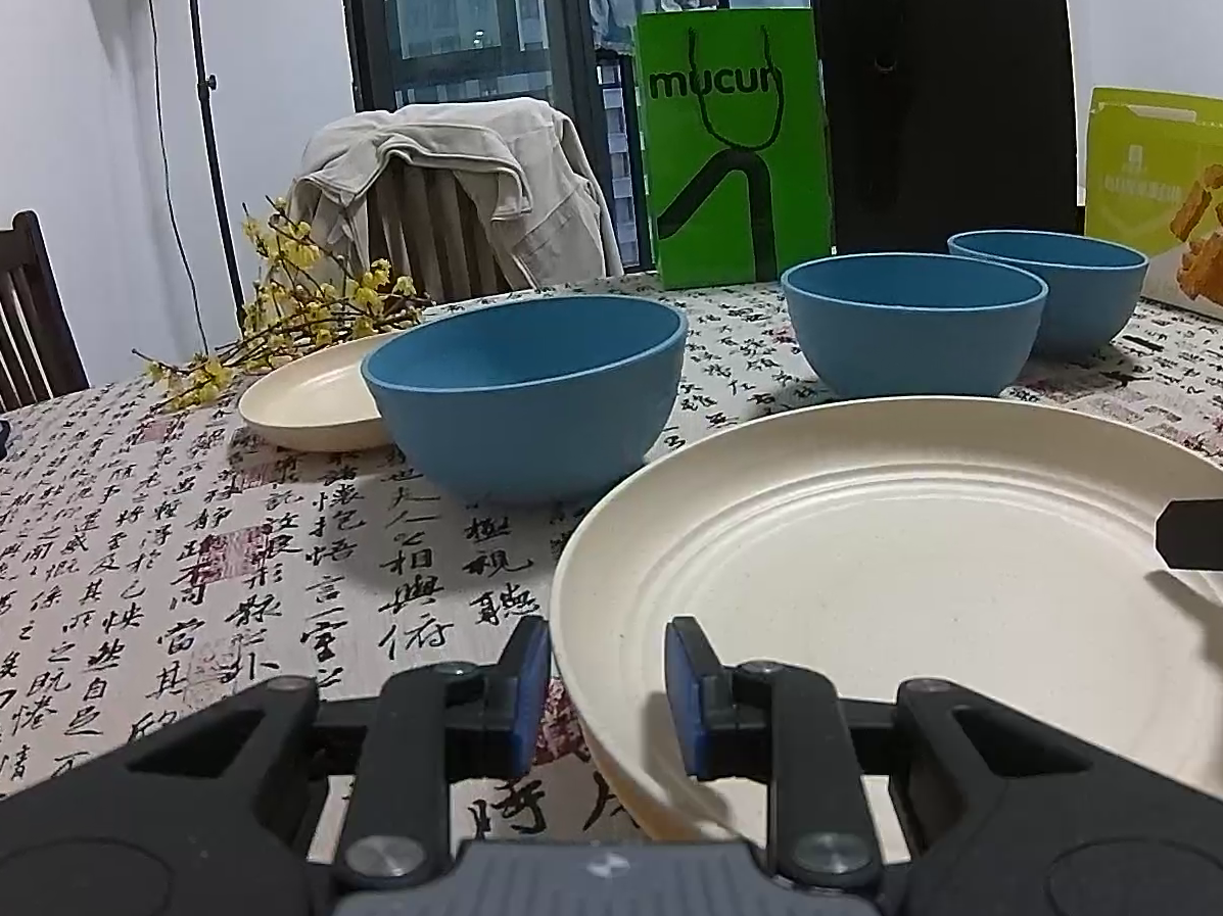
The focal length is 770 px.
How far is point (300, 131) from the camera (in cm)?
173.4
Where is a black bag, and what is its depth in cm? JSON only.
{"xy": [945, 57], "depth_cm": 62.3}
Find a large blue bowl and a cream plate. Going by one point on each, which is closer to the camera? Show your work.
Large blue bowl: pixel (525, 398), depth ≈ 28.7 cm
Cream plate: pixel (968, 541), depth ≈ 20.6 cm
Compare the depths: 20.6 < 28.7
Closer: cream plate
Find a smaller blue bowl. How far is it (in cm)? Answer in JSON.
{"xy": [1092, 279], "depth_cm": 40.1}
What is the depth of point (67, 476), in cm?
45.6
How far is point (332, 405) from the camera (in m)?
0.514
